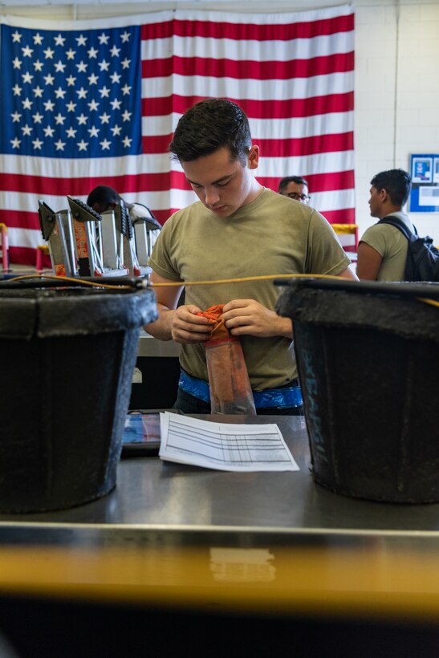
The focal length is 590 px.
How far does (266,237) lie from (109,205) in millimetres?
2653

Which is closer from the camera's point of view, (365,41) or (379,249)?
(379,249)

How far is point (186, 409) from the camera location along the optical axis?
1.65 metres

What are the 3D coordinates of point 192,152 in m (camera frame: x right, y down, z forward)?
(-0.07, -0.42, 1.43)

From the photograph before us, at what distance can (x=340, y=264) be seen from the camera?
156 cm

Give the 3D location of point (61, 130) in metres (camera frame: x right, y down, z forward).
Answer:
(-1.59, -2.00, 5.98)

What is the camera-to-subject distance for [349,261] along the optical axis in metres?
1.57

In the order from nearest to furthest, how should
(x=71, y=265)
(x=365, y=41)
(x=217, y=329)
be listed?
1. (x=217, y=329)
2. (x=71, y=265)
3. (x=365, y=41)

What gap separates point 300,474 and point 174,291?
1.06m

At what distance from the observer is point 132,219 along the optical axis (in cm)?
292

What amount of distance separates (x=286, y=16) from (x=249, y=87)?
0.74 m

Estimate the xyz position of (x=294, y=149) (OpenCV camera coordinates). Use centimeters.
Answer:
(72, -172, 572)

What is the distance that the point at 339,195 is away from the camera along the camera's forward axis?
5703 mm

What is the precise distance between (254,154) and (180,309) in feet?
1.58

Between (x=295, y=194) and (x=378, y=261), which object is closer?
(x=378, y=261)

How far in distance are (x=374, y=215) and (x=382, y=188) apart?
0.21 m

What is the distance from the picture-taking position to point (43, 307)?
0.60 m

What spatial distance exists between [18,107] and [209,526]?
6.18 m

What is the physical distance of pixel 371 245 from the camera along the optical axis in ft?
10.4

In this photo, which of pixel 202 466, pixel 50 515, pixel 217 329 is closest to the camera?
pixel 50 515

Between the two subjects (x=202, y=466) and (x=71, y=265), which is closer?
(x=202, y=466)

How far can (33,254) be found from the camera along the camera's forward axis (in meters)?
6.08

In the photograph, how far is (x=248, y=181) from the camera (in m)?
1.54
